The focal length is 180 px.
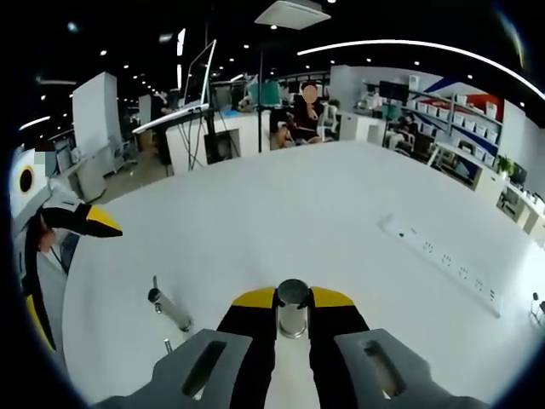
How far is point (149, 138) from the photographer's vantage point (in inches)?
125.04

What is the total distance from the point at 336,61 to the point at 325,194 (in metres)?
6.086

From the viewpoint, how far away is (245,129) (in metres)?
1.850

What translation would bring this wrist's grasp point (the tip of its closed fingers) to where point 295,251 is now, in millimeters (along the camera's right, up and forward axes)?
(11, 5, 105)

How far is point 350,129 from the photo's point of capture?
2884 millimetres

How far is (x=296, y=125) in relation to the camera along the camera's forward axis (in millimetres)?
2087

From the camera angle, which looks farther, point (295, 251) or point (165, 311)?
point (295, 251)

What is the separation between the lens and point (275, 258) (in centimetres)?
22.1

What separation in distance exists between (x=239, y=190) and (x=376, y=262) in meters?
0.286

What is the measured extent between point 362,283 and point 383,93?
3.886 m

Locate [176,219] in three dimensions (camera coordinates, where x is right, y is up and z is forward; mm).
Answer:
(-190, -20, 280)

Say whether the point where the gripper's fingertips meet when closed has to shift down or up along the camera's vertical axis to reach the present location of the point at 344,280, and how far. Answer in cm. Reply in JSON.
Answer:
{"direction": "down", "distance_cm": 2.2}

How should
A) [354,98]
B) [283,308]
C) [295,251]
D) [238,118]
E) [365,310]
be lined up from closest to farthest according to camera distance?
[283,308]
[365,310]
[295,251]
[238,118]
[354,98]

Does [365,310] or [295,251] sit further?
[295,251]

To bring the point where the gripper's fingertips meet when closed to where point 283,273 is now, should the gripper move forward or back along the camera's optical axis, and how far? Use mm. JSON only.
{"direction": "forward", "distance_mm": 77}

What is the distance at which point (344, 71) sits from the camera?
4155 millimetres

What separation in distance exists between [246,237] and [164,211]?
0.188m

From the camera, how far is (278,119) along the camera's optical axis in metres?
2.105

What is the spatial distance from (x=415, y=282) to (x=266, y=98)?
1767 mm

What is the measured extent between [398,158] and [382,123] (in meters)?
3.151

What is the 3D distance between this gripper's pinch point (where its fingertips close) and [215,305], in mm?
93

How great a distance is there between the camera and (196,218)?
0.284 meters

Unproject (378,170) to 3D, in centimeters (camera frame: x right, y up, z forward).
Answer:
(28.6, 11.3, 48.6)

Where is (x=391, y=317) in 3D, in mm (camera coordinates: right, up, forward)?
(115, -117, 143)

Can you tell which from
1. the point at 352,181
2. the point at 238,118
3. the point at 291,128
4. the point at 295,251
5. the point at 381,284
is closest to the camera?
the point at 381,284

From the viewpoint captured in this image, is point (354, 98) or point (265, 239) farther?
point (354, 98)

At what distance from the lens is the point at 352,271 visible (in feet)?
0.661
